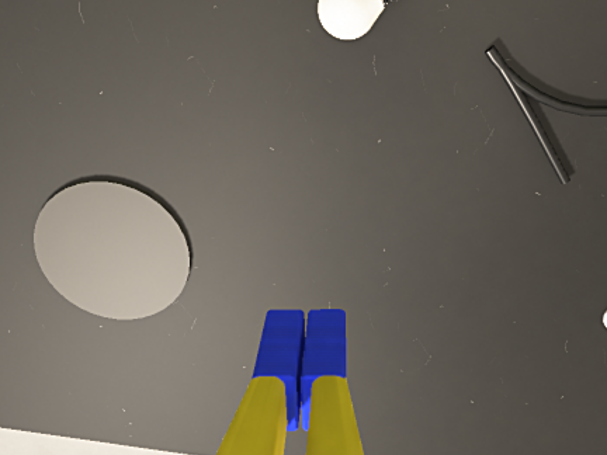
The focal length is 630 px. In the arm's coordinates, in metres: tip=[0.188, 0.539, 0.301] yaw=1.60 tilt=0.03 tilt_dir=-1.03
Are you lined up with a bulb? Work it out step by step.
Bulb: at (356, 4)
Spot straight below the gripper: (343, 93)
Error right in the picture ≈ 0.007 m
Error up in the picture ≈ 0.051 m
Picture right, in the arm's axes = (cos(yaw), sin(yaw)) = (cos(1.60), sin(1.60)) = (-0.029, 1.000)
Picture up, in the arm's axes = (-sin(yaw), cos(yaw)) = (-1.000, -0.029)
Move = error right * picture right + error up * picture up = 0.007 * (-0.029, 1.000) + 0.051 * (-1.000, -0.029) = (-0.051, 0.006) m
Target = tip + move = (0.188, 0.539) + (-0.051, 0.006) = (0.137, 0.545) m
Length of the move = sqrt((-0.051)^2 + 0.006^2) = 0.051 m
Lined up (within 0.02 m)? 0.051 >= 0.02, so no
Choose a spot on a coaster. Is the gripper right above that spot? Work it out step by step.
Coaster: at (113, 249)
Spot straight below the gripper: (343, 93)
Error right in the picture ≈ -0.150 m
Error up in the picture ≈ -0.101 m
Picture right, in the arm's axes = (cos(yaw), sin(yaw)) = (cos(1.60), sin(1.60)) = (-0.029, 1.000)
Picture up, in the arm's axes = (-sin(yaw), cos(yaw)) = (-1.000, -0.029)
Move = error right * picture right + error up * picture up = -0.150 * (-0.029, 1.000) + (-0.101) * (-1.000, -0.029) = (0.105, -0.147) m
Target = tip + move = (0.188, 0.539) + (0.105, -0.147) = (0.293, 0.392) m
Length of the move = sqrt(0.105^2 + (-0.147)^2) = 0.181 m
Lined up (within 0.02 m)? 0.181 >= 0.02, so no
